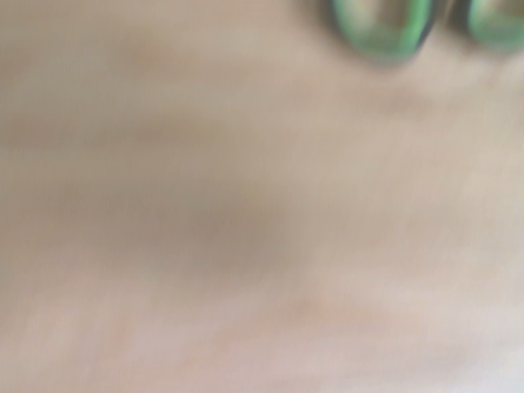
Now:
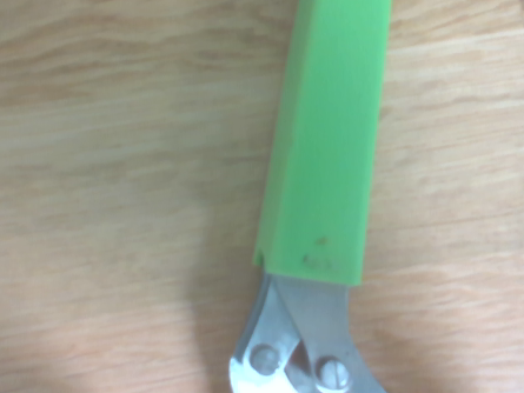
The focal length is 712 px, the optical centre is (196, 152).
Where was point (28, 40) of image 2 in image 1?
out of view
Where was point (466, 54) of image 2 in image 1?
out of view
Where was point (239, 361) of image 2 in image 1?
out of view
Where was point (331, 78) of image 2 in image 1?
out of view
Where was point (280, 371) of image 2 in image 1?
out of view
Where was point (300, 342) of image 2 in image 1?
out of view
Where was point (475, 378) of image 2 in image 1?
out of view
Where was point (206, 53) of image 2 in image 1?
out of view
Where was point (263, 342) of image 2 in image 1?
out of view
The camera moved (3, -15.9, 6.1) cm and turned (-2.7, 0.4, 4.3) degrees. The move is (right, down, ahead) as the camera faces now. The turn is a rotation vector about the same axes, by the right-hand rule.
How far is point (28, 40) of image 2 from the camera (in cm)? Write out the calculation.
Match in image 1: out of view, so can't triangulate
Depth: about 16.7 cm
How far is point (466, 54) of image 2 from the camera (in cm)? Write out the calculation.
Match in image 1: out of view, so can't triangulate
Depth: about 16.6 cm
